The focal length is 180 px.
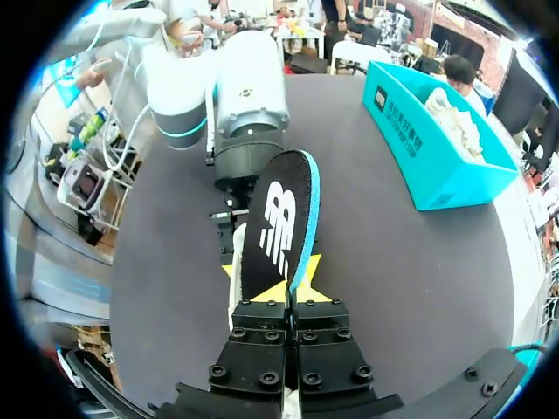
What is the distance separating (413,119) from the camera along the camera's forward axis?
236 mm

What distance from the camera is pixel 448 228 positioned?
25.5 cm

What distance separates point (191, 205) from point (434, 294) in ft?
1.479

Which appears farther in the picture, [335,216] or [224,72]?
[335,216]

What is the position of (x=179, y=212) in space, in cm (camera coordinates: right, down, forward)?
(-21.3, -0.4, 30.2)

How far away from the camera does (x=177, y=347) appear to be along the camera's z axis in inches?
7.58

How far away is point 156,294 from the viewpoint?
233 millimetres

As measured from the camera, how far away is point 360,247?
10.09 inches

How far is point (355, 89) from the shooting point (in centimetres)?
47.5

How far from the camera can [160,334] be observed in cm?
20.0

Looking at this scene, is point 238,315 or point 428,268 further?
point 428,268

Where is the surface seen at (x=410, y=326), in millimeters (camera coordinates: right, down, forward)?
(175, 167, 193)

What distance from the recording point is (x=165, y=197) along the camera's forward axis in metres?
0.321

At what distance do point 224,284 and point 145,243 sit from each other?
200mm

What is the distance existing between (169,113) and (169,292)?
27.5 cm

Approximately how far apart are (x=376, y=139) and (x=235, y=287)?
1.298 ft

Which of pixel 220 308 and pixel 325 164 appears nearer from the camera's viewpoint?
pixel 220 308
